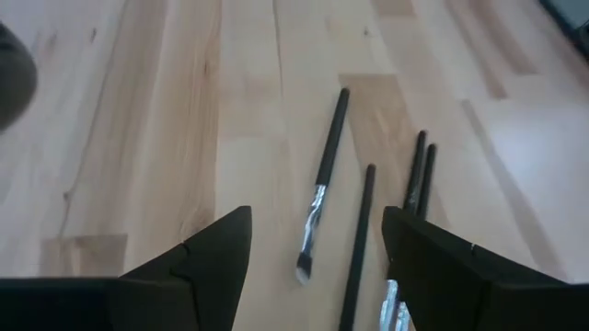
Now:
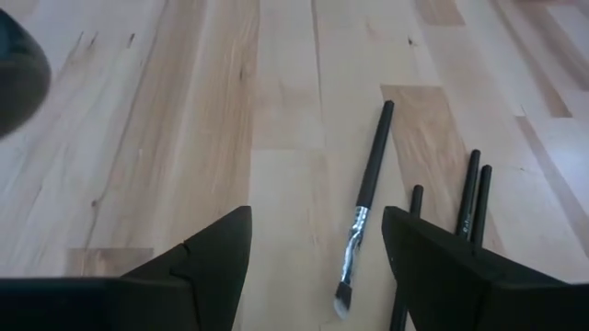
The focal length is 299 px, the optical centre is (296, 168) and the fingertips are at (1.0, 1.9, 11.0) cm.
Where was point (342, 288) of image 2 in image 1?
[302, 258]
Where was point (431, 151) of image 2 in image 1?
[383, 133]
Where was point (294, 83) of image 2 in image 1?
[257, 75]
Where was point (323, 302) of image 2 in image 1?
[286, 272]
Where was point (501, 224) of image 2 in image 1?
[445, 196]
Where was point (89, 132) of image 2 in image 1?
[57, 127]
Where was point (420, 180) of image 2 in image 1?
[373, 160]
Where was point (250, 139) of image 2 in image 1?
[216, 129]
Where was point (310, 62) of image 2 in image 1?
[272, 56]
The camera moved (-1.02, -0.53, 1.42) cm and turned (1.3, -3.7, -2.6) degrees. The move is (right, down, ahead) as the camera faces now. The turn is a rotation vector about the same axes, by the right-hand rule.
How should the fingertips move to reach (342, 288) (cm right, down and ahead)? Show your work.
Same point in image 1: (302, 258)
Lens distortion: small
With the camera's turn undone = (302, 258) rotated by (-1.3, 3.7, 2.6) degrees = (317, 266)
Shift in x = 317 - 342 = -25 px
Pixels from centre = 317 - 296 = 21 px
Depth = (focal length * move right - pixels from centre * move ahead) / shift = (299 * (-1.02) - 21 * 1.42) / (-25) = (-304.98 - 29.82) / (-25) = -334.8 / (-25) = 13.4 cm
Right of the camera = (x - centre x) * depth / focal length = (342 - 296) * 13.4 / 299 = 2.1 cm
Down from the camera = (y - centre y) * depth / focal length = (288 - 168) * 13.4 / 299 = 5.4 cm
From the fingertips = (right, down, depth) - fingertips = (2.1, 5.4, 13.4) - (1.0, 1.9, 11.0) = (1.1, 3.5, 2.4) cm
Would closing now pinch that exact spot? no
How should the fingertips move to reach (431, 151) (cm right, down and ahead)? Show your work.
Same point in image 1: (383, 133)
Lens distortion: small
With the camera's turn undone = (383, 133) rotated by (-1.3, 3.7, 2.6) degrees = (406, 144)
Shift in x = 406 - 431 = -25 px
Pixels from centre = 406 - 296 = 110 px
Depth = (focal length * move right - pixels from centre * move ahead) / shift = (299 * (-1.02) - 110 * 1.42) / (-25) = (-304.98 - 156.2) / (-25) = -461.18 / (-25) = 18.4 cm
Right of the camera = (x - centre x) * depth / focal length = (431 - 296) * 18.4 / 299 = 8.3 cm
Down from the camera = (y - centre y) * depth / focal length = (151 - 168) * 18.4 / 299 = -1.0 cm
From the fingertips = (right, down, depth) - fingertips = (8.3, -1.0, 18.4) - (1.0, 1.9, 11.0) = (7.3, -2.9, 7.4) cm
Would closing now pinch that exact spot? no
